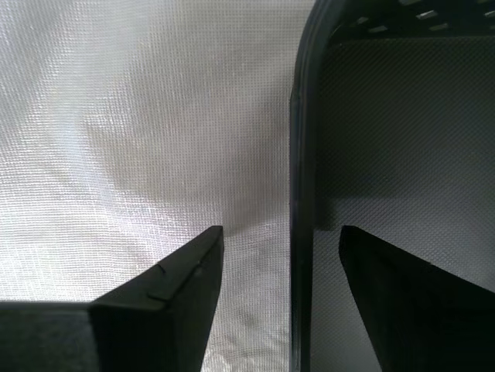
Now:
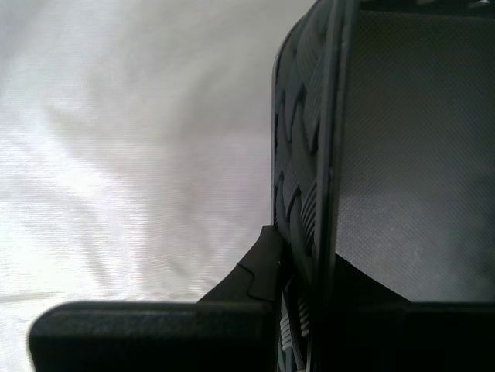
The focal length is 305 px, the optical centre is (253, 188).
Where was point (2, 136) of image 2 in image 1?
[34, 164]
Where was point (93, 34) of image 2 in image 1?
[140, 29]
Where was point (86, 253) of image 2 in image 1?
hidden
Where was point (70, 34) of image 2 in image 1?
[112, 31]
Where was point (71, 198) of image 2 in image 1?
[116, 238]
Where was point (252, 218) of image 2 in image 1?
hidden
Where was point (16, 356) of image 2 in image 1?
out of view
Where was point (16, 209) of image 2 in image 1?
[53, 251]
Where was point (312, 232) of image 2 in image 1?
on the gripper
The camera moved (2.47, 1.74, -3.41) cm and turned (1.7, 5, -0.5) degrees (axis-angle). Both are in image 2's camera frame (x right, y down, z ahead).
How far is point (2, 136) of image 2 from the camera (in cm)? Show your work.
Match in image 1: (34, 164)
Lens distortion: small
With the camera's turn undone = (34, 164) rotated by (-1.7, -5, 0.5) degrees = (-8, 170)
Parallax in y = 170 − 136 = 34 px
Pixels from centre = 170 − 188 = -18 px
Depth = (focal length × move down − pixels from centre × move ahead) / parallax = (305 × 1.74 − (-18) × (-3.41)) / 34 = (530.7 − 61.38) / 34 = 469.32 / 34 = 13.8 cm
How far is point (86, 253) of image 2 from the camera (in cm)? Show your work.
Match in image 1: hidden, so can't triangulate
Depth by eye ≈ 15.2 cm
